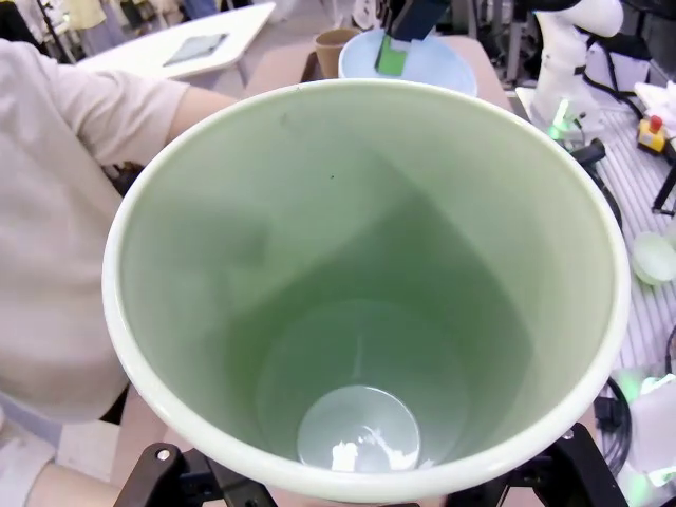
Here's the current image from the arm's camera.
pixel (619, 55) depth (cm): 155.9
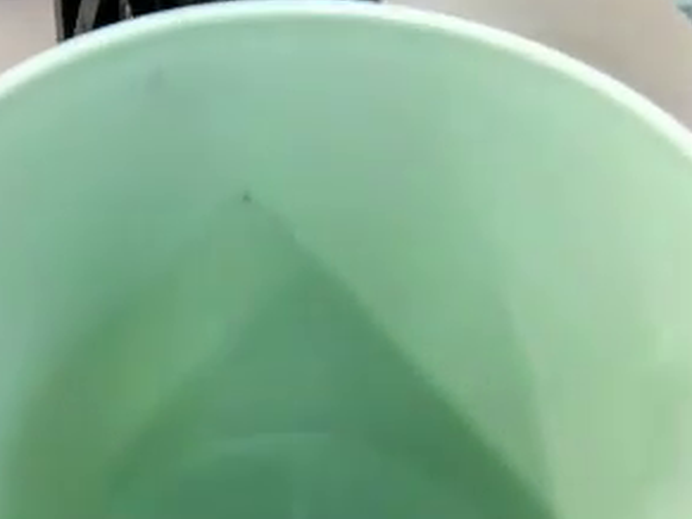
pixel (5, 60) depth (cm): 37.9
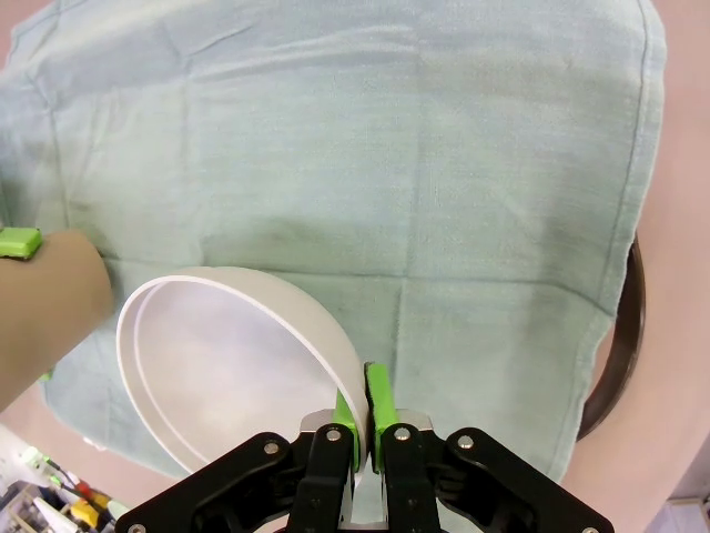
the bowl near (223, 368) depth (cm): 16.9
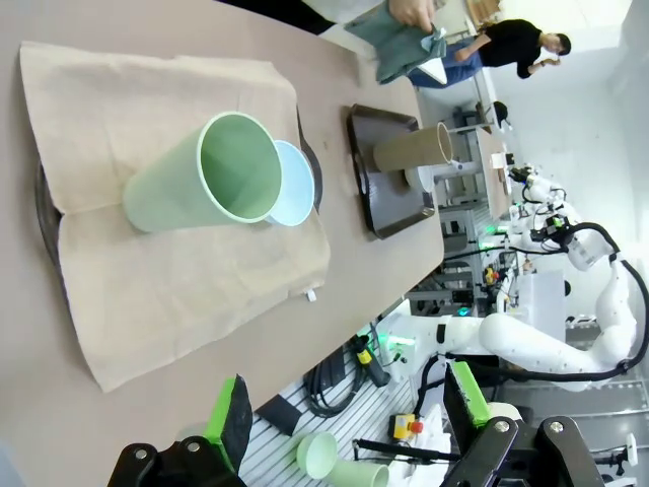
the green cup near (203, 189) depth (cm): 23.8
